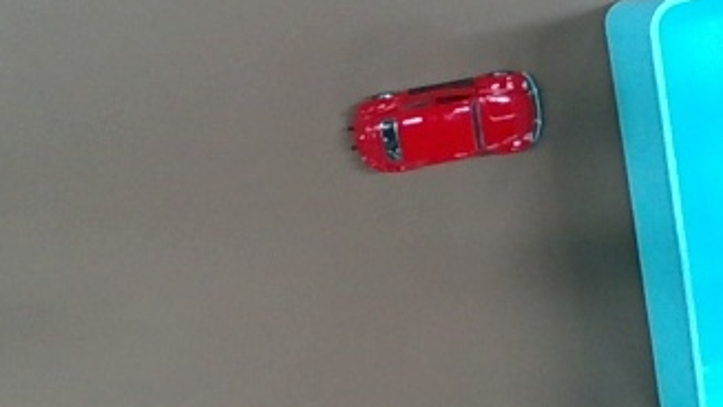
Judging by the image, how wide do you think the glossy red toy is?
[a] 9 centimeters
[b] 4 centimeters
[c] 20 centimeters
[b] 4 centimeters
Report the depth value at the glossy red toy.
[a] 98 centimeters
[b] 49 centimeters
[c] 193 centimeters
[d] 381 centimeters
[b] 49 centimeters
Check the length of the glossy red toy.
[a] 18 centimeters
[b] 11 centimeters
[b] 11 centimeters
